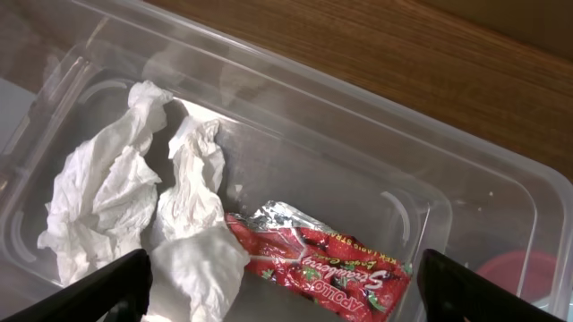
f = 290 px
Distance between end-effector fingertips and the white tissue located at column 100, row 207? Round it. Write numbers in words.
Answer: fifteen centimetres
